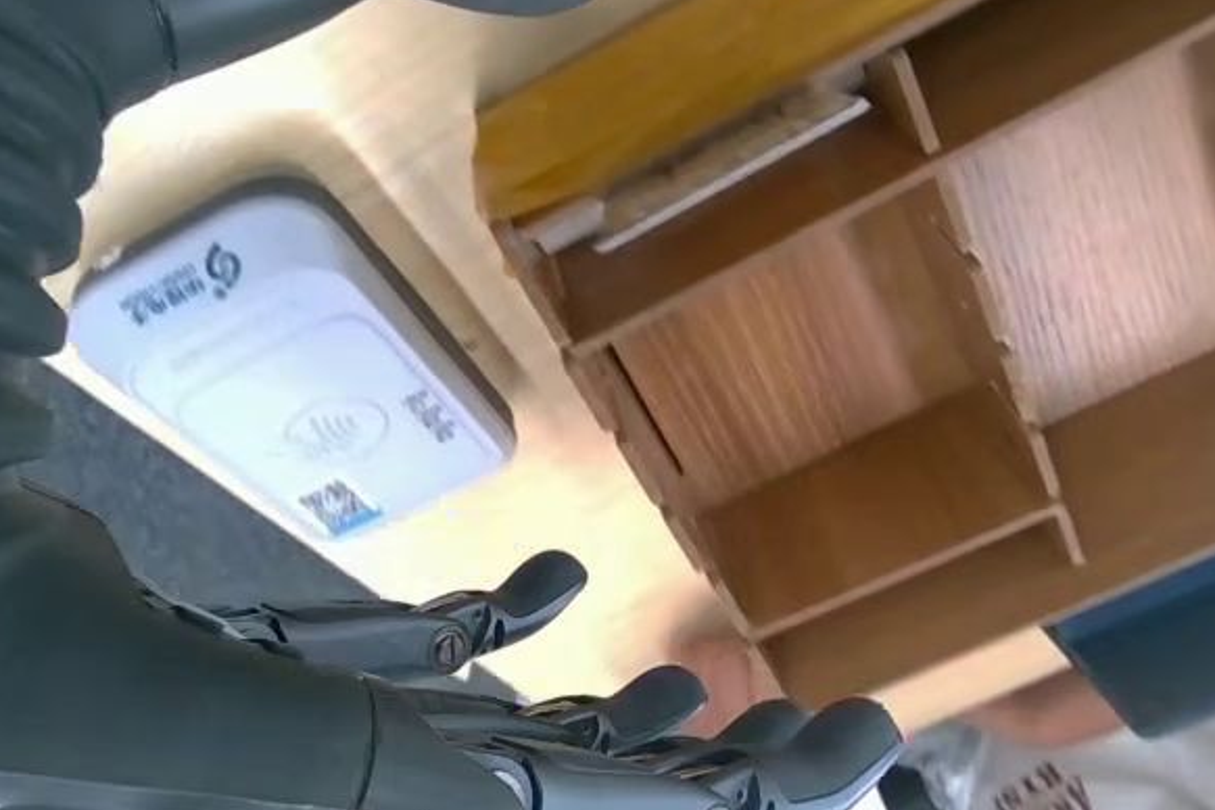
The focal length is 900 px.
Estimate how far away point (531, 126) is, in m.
0.241
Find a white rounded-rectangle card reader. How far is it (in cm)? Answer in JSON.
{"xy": [291, 383], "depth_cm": 28.7}
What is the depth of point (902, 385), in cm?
29.7
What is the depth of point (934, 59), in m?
0.238
